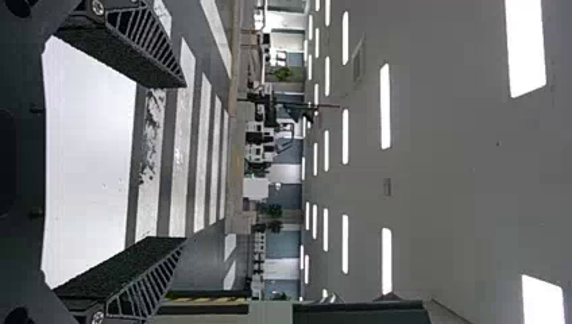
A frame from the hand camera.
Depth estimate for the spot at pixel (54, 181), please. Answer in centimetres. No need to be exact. ~40 centimetres
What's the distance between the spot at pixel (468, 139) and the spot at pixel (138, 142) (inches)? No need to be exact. ~107 inches
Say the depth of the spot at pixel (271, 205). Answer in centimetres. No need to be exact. ~1357 centimetres
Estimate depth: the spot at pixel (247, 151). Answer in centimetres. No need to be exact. ~930 centimetres
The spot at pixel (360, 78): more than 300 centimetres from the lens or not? Yes
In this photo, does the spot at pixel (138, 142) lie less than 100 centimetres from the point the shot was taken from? No
